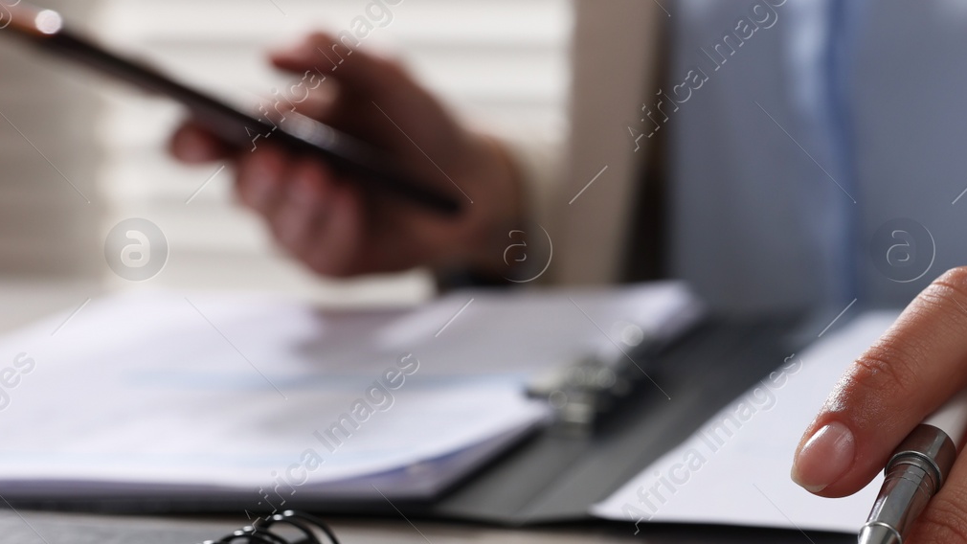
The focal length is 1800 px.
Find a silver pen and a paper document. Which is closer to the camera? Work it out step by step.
Silver pen: at (914, 478), depth ≈ 29.9 cm
Paper document: at (754, 452), depth ≈ 42.3 cm
Comparison: 29.9 < 42.3
Closer: silver pen
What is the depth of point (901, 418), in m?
0.307
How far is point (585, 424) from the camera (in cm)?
46.8
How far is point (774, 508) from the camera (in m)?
0.389
